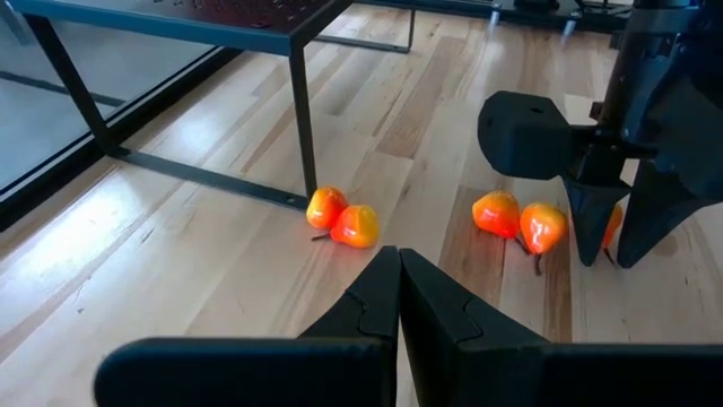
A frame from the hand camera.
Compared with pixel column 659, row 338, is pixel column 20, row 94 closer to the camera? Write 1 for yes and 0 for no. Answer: 0
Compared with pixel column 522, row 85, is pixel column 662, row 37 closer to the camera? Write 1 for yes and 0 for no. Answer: 1
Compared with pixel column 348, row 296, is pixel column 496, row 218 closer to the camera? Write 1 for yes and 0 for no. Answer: 0
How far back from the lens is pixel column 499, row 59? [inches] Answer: 18.7 inches
